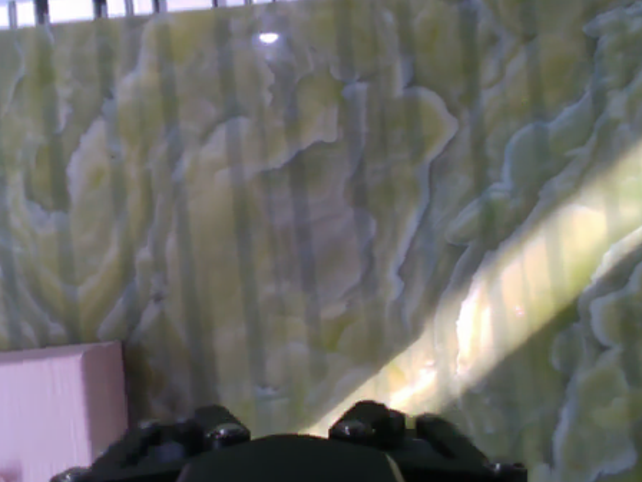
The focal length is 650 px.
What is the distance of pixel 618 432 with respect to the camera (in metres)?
0.425

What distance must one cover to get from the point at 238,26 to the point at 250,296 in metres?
0.179

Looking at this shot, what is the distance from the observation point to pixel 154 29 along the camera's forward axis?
16.82 inches

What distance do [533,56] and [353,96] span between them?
0.119 metres

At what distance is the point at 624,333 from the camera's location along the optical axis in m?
0.425

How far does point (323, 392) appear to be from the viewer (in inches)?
16.75

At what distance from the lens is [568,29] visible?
425 mm

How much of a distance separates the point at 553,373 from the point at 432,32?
0.235 metres

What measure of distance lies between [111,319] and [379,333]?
0.177 m

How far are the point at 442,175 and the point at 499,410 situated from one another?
0.157 meters

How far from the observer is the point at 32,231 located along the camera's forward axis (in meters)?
0.427

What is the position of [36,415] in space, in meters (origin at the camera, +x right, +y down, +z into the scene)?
(-0.155, 0.095, 0.350)

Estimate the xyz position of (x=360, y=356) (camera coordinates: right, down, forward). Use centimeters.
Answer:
(2.6, 7.6, 42.5)

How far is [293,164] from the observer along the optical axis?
42.6 centimetres

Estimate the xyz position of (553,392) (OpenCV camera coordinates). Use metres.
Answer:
(0.150, 0.097, 0.425)

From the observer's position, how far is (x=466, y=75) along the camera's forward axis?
1.395 feet

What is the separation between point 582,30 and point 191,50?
256mm

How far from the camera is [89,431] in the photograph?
0.351m
